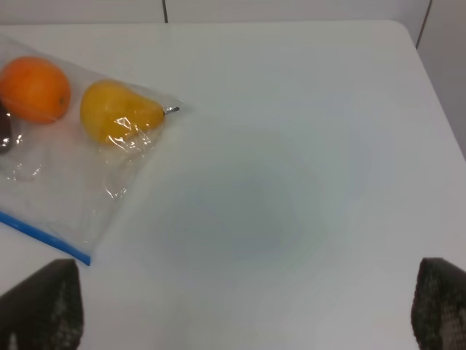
the pear offset from gripper (L/R): Left by 0.12 m
